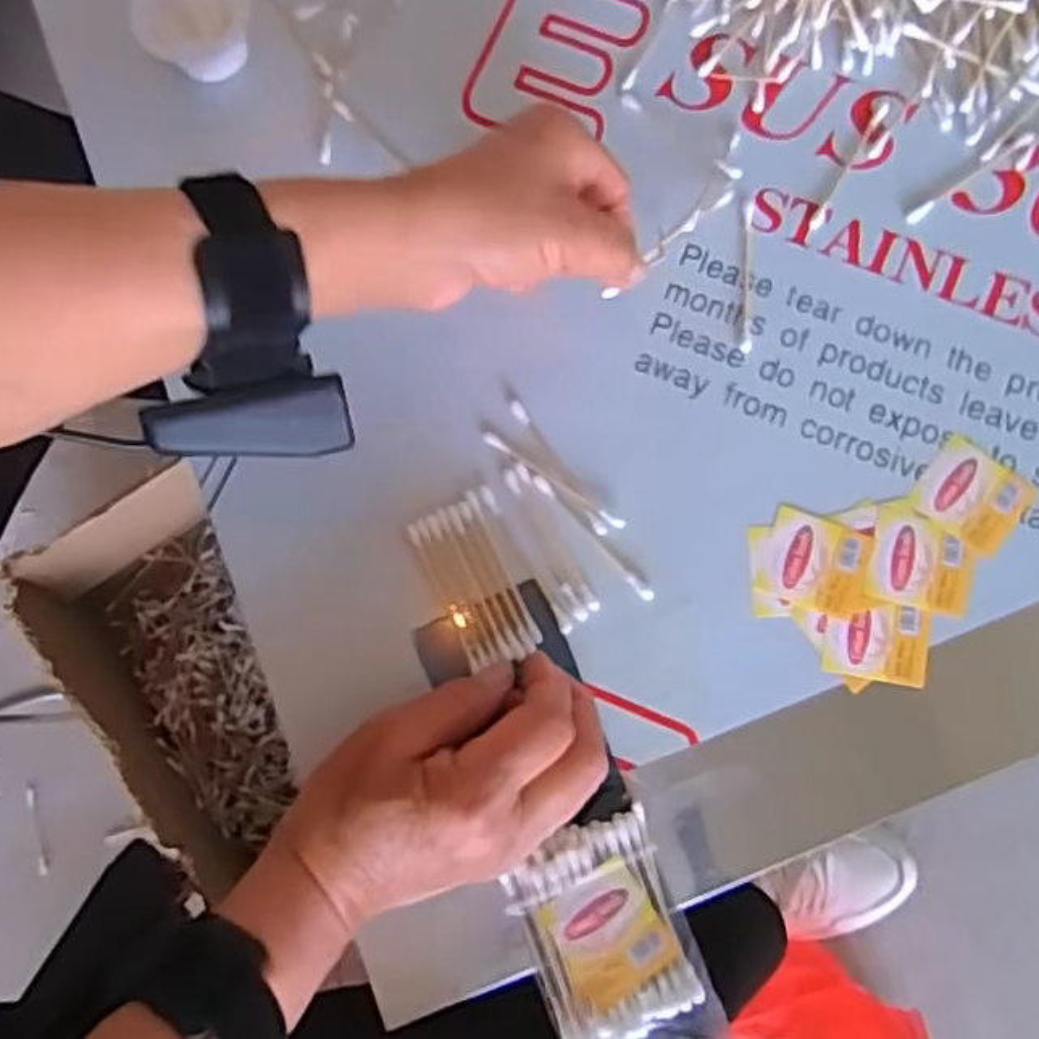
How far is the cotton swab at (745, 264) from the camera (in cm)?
44.0
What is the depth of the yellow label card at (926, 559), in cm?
41.2
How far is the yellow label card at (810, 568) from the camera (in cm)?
41.3
